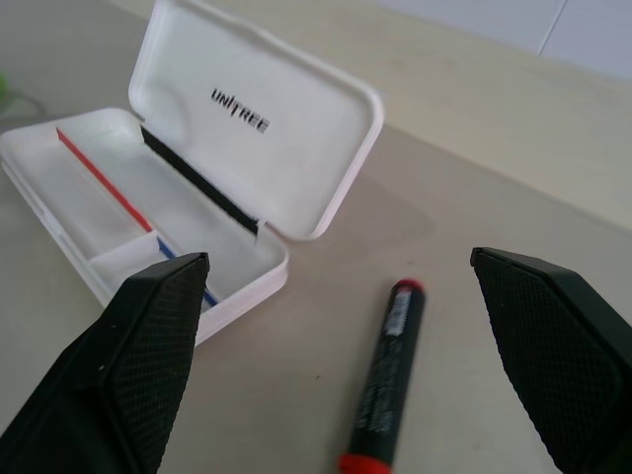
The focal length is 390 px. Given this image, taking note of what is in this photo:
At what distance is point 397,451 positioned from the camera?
188 mm

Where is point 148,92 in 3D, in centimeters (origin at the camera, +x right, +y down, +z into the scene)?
(-13.4, -11.9, 32.2)

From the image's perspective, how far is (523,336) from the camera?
7.8 centimetres

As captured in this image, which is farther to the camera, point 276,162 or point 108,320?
point 276,162

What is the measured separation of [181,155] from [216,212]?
53mm

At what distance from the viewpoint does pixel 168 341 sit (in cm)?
7.4

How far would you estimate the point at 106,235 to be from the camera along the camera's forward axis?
28.1 cm

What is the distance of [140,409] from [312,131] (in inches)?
8.06

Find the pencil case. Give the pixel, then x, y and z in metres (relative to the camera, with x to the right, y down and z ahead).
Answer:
[258,158], at (-0.036, -0.053, 0.270)

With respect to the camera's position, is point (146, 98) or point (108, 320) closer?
point (108, 320)

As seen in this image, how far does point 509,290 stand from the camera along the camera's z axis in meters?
0.084

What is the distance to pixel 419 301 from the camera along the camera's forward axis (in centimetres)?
25.3

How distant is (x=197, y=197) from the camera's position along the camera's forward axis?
33.0 centimetres

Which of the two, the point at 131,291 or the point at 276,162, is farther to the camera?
the point at 276,162

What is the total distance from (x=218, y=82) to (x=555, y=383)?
0.277m

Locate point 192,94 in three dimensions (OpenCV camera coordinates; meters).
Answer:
(-0.091, -0.109, 0.301)

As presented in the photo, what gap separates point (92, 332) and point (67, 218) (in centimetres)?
26.7

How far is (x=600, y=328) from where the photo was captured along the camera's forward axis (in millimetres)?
61
